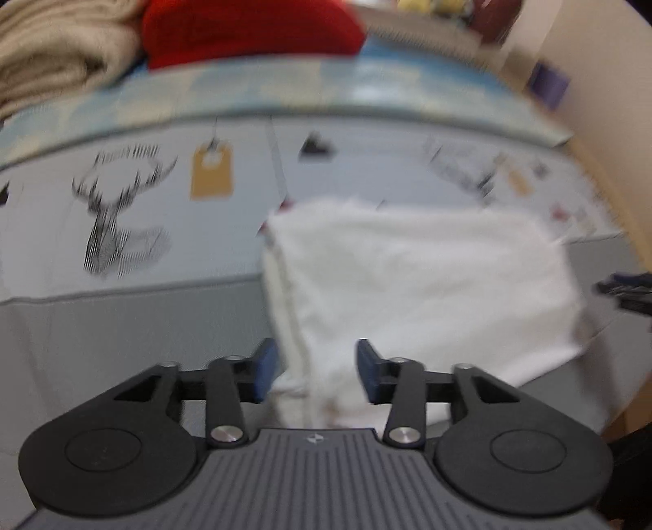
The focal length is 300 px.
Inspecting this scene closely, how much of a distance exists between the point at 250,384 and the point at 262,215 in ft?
0.959

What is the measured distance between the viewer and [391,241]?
1.153ft

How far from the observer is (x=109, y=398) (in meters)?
0.063

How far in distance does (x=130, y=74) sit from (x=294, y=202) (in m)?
0.597

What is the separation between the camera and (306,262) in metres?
0.323

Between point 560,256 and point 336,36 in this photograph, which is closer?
point 560,256

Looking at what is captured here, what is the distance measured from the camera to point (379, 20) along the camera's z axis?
0.894m

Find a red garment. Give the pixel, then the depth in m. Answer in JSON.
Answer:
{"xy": [253, 29], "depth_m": 0.513}

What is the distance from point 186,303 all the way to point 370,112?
1.595ft

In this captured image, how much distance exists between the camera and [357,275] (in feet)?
1.062

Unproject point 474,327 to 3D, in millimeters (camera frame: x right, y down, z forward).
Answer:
(175, 62, 303)

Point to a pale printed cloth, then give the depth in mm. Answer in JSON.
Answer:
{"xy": [142, 195], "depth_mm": 346}

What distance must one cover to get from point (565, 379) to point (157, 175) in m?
0.644

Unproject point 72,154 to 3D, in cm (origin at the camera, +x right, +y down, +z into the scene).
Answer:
(-43.0, -20.6, 36.9)

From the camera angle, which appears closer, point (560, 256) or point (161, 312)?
point (161, 312)

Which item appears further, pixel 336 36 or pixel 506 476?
pixel 336 36

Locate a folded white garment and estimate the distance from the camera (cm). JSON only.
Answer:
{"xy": [419, 281], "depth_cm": 33.1}

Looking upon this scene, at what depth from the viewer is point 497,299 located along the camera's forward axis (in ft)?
1.095

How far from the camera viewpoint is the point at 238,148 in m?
0.421

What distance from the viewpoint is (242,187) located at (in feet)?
1.246
